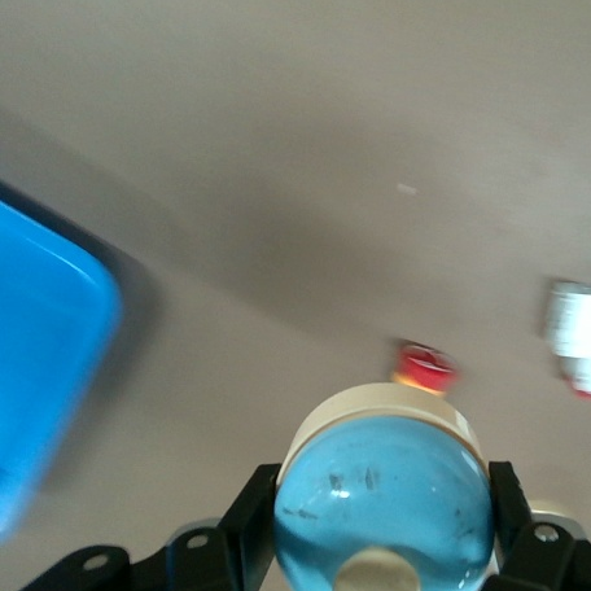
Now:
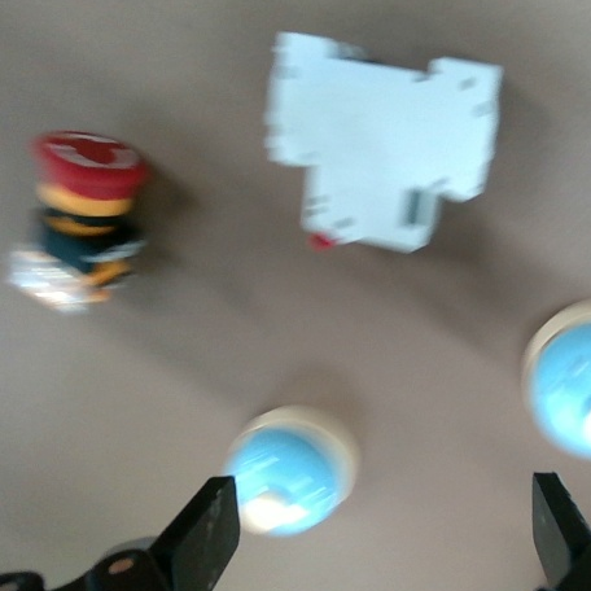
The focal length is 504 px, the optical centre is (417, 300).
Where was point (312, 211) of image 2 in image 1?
[583, 380]
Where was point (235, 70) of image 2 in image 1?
[505, 300]
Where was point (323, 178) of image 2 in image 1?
[590, 365]
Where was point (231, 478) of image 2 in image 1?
on the gripper
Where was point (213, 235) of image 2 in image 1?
[478, 395]
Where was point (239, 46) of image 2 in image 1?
[509, 287]
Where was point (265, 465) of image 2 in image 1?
hidden
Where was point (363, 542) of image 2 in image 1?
out of view
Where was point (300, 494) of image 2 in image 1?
hidden
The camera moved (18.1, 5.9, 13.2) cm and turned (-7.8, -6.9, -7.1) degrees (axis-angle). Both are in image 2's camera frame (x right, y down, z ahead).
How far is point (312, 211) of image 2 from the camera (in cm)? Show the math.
Match in image 1: (583, 380)
Lens distortion: small
With the camera's turn undone = (583, 380) rotated by (7.8, 6.9, 7.1) degrees = (643, 337)
Shift in x = 643 - 312 = 331 px
Pixels from centre = 643 - 417 = 226 px
Depth = (focal length * move right - pixels from centre * move ahead) / shift = (504 * 18.1 - 226 * 13.2) / 331 = (9122.4 - 2983.2) / 331 = 6139.2 / 331 = 18.5 cm
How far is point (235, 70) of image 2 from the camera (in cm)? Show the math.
Match in image 1: (505, 300)
Lens distortion: small
With the camera's turn undone = (505, 300) rotated by (7.8, 6.9, 7.1) degrees = (574, 245)
Shift in x = 574 - 235 = 339 px
Pixels from centre = 574 - 417 = 157 px
Depth = (focal length * move right - pixels from centre * move ahead) / shift = (504 * 18.1 - 157 * 13.2) / 339 = (9122.4 - 2072.4) / 339 = 7050 / 339 = 20.8 cm
